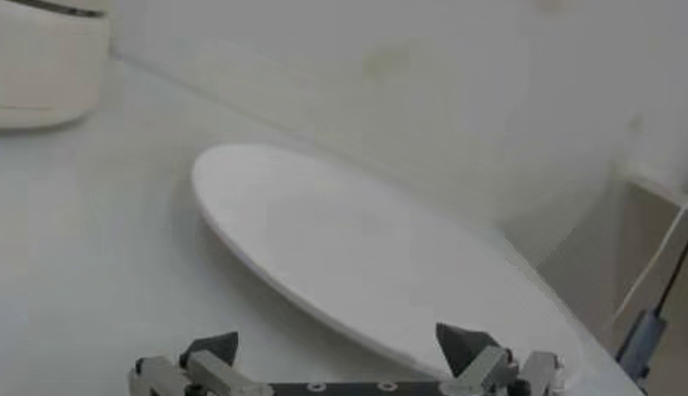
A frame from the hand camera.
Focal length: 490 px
farthest of the white plate at (359, 256) and the surface at (240, 26) = surface at (240, 26)
lens-to-surface at (250, 258) distance (centimetres) = 24.9
depth to the surface at (574, 350) (centimetres) = 35.8
the surface at (60, 134) or the surface at (143, 72) farther away = surface at (143, 72)
the surface at (399, 36) camera depth (centimetres) = 67.7
distance from camera to the surface at (370, 96) (centimetres) = 69.7
